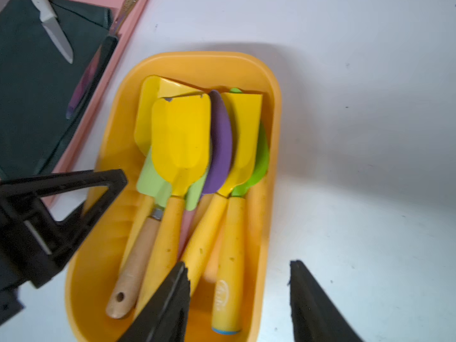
Query: As seen in the frame, should the bright green blade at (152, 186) be carried up or down to reach the wooden handle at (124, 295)?
Result: down
Query: In the picture, does the bright green blade sit to the left or to the right of the jaws of the gripper?
Result: left
Query: Which sideways move, left or right, gets the gripper away from the wooden handle?
Result: right
